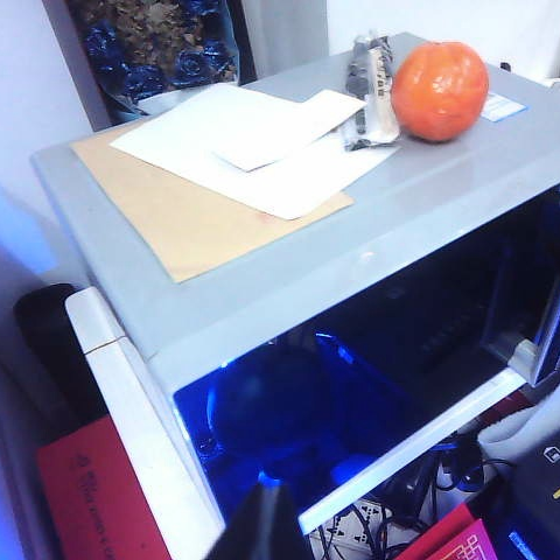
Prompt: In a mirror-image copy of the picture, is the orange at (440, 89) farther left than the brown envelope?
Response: yes

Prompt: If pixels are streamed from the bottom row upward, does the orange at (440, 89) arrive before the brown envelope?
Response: no

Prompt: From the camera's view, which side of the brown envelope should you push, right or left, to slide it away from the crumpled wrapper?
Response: right

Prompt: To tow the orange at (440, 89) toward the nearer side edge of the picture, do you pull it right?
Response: yes

